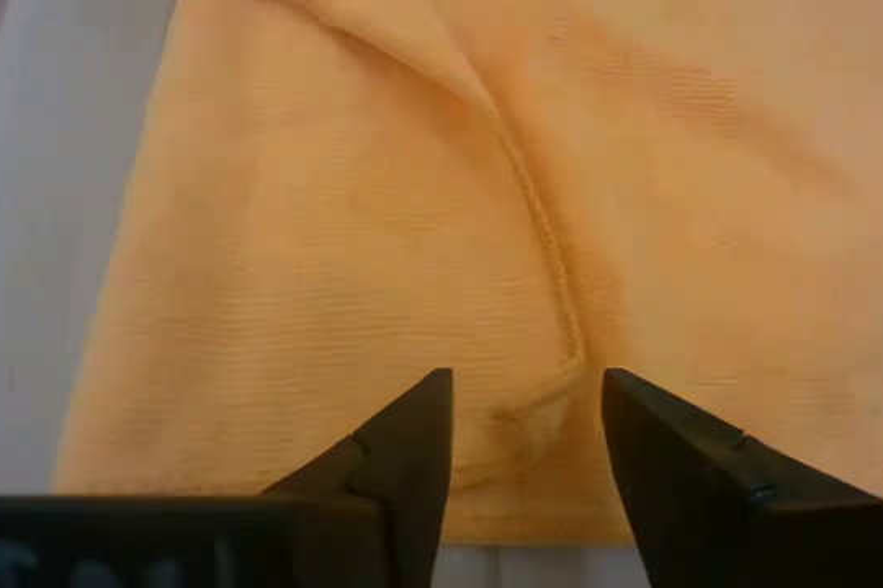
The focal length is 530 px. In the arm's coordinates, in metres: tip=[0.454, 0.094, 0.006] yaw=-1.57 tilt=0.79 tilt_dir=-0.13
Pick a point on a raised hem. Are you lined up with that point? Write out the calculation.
Raised hem: at (566, 319)
Where the gripper would land if lowered straight down: (514, 403)
Offset right in the picture ≈ 0.014 m
Offset up in the picture ≈ 0.023 m
Picture right, in the arm's axes = (cos(yaw), sin(yaw)) = (cos(-1.57), sin(-1.57)) = (0.001, -1.000)
Picture up, in the arm's axes = (-sin(yaw), cos(yaw)) = (1.000, 0.001)
Move = offset right · picture right + offset up · picture up = 0.014 · (0.001, -1.000) + 0.023 · (1.000, 0.001) = (0.023, -0.014) m
Target = tip + move = (0.454, 0.094) + (0.023, -0.014) = (0.477, 0.080) m
Length of the move = √(0.023² + (-0.014)²) = 0.027 m
Lined up (within 0.02 m)? 0.027 ≥ 0.02, so no
